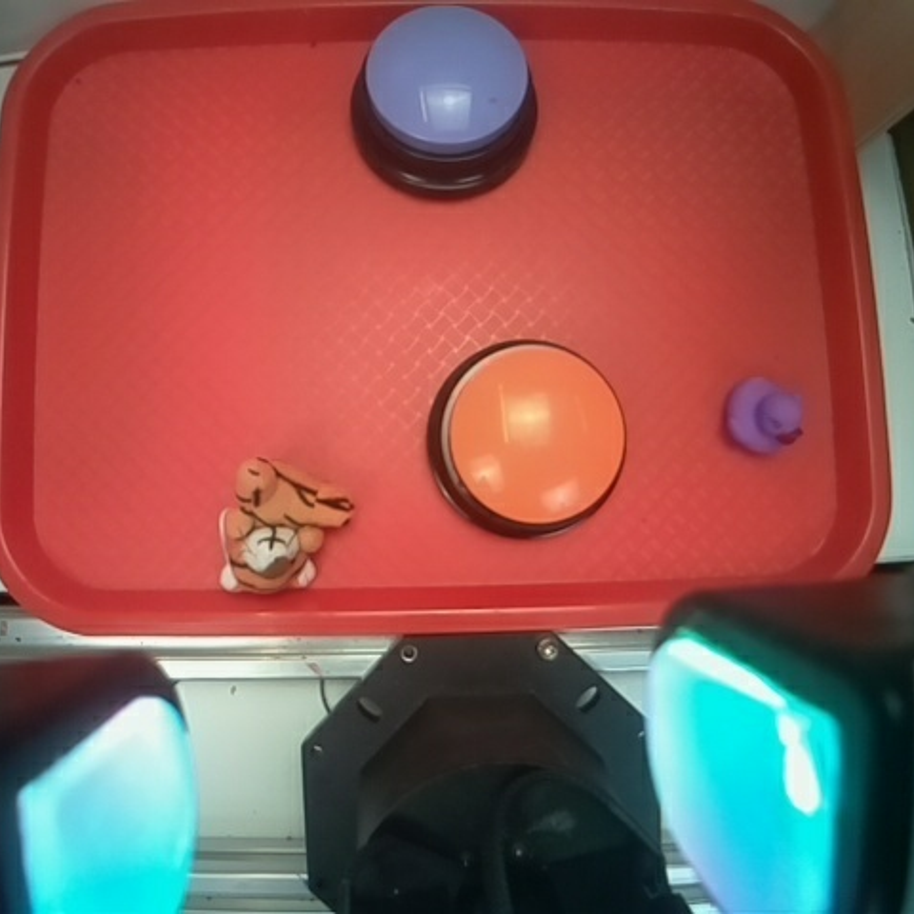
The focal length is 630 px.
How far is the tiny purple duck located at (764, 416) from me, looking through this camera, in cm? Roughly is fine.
about 28 cm
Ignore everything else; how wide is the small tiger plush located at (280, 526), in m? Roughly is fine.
about 0.04 m
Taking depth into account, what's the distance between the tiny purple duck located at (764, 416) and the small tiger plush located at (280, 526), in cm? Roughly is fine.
about 22 cm
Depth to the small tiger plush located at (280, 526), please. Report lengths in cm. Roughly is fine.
about 27 cm
